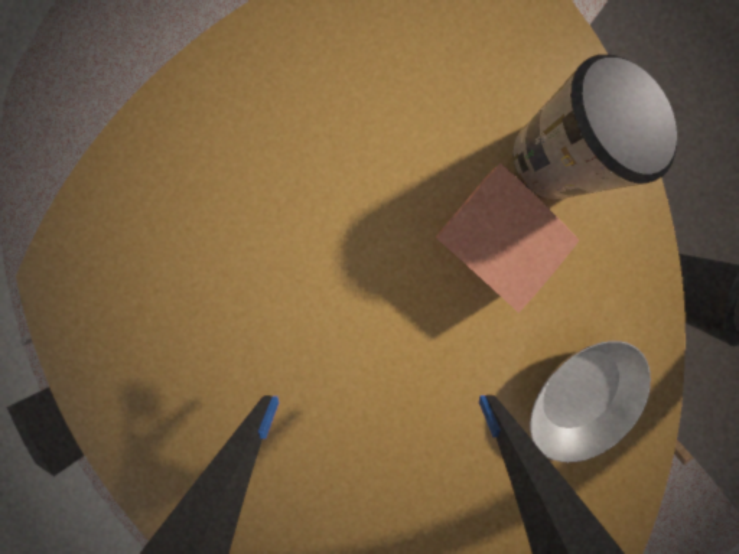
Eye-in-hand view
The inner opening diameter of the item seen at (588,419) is 12.1 centimetres.
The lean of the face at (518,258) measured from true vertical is 90 deg.
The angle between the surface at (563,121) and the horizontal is 90 deg.
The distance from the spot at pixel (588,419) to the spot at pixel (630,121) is 26.8 centimetres.
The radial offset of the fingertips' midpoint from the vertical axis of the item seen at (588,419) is 18.5 centimetres.
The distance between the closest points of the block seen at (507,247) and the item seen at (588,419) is 6.8 centimetres.
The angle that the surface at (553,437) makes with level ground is 54 deg.
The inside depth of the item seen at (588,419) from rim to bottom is 2.9 centimetres.
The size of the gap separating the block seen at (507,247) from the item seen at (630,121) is 1.5 centimetres.
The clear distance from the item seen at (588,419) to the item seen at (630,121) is 11.4 centimetres.
